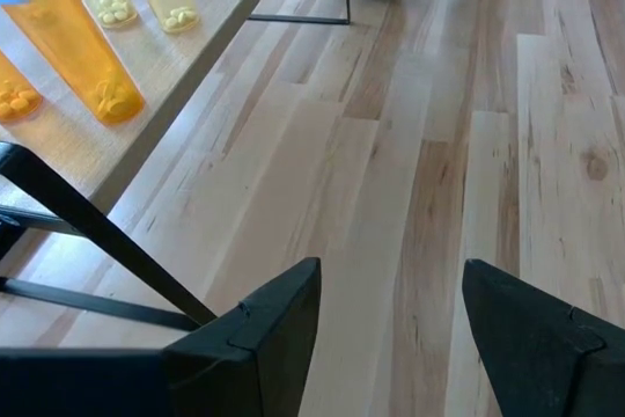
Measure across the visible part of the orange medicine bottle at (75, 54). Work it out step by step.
Actual span ≈ 2.4 cm
Edge pixels: (56, 71), (101, 33)
Span in the image = √((101 − 56)² + (71 − 33)²) = 59 px
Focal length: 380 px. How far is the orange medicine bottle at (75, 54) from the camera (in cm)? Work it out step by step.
Distance from the camera = focal length × actual span / span in the image = 380 × 2.4 / 59 = 15.5 cm
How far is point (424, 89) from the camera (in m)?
0.40
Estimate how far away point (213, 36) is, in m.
0.21
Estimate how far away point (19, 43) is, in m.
0.22
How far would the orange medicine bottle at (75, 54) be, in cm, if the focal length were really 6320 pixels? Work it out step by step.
Distance from the camera = focal length × actual span / span in the image = 6320 × 2.4 / 59 = 257.1 cm
